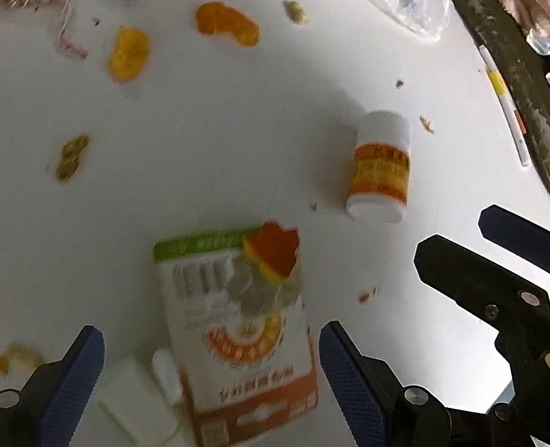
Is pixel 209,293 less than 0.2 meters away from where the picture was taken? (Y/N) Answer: Y
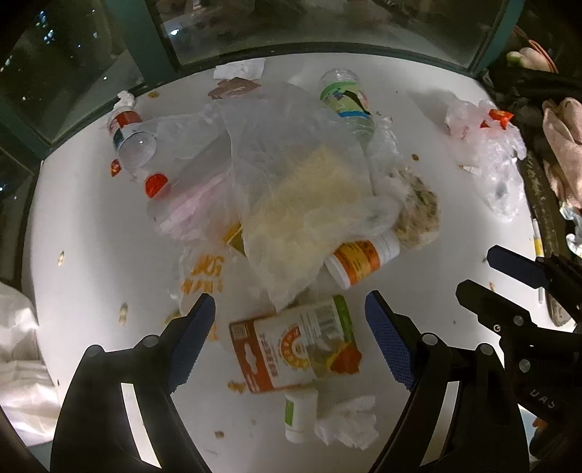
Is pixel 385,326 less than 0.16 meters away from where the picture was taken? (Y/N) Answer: Y
